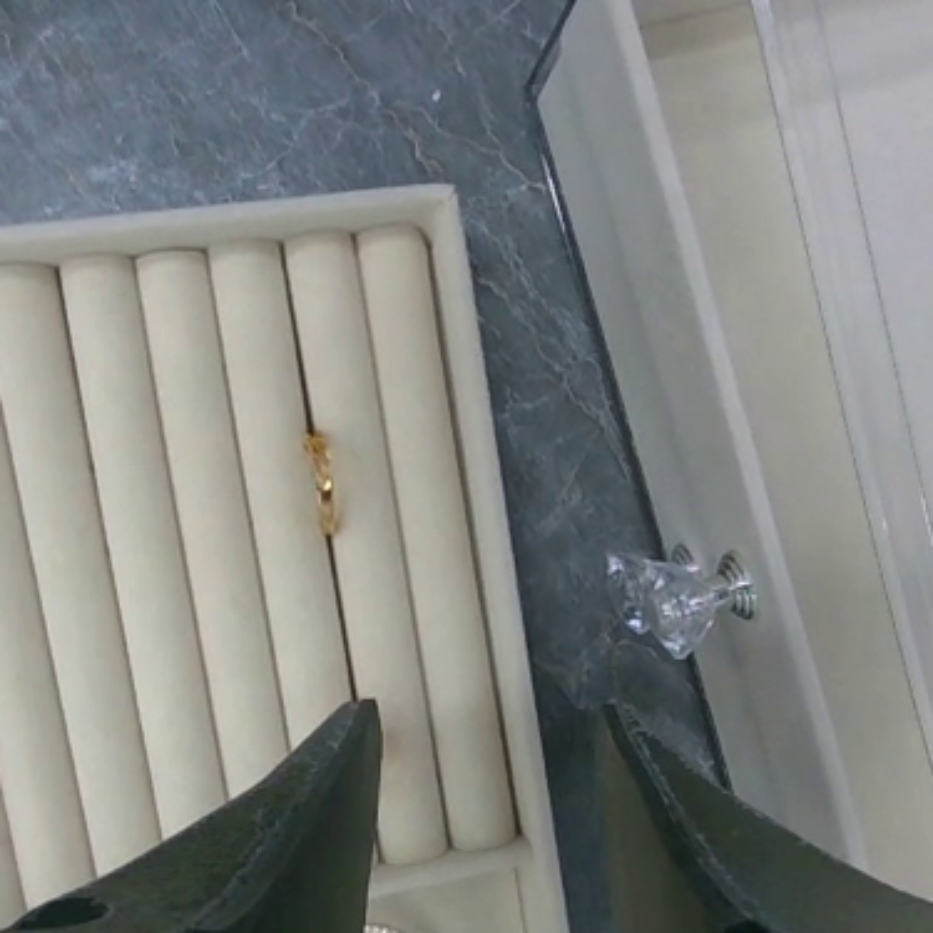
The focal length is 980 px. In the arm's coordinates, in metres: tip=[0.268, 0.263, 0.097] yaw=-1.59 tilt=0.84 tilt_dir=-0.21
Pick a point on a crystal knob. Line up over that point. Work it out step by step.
Crystal knob: pixel (668, 600)
Spot straight below the gripper: (426, 673)
Offset right in the image ≈ 0.041 m
Offset up in the image ≈ 0.017 m
Image right, in the arm's axes = (cos(yaw), sin(yaw)) = (cos(-1.59), sin(-1.59)) = (-0.019, -1.000)
Image up, in the arm's axes = (-sin(yaw), cos(yaw)) = (1.000, -0.019)
Move = offset right × image right + offset up × image up = 0.041 × (-0.019, -1.000) + 0.017 × (1.000, -0.019) = (0.016, -0.041) m
Target = tip + move = (0.268, 0.263) + (0.016, -0.041) = (0.284, 0.222) m
Length of the move = √(0.016² + (-0.041)²) = 0.044 m
Lined up before moving (within 0.02 m)? 0.044 ≥ 0.02, so no
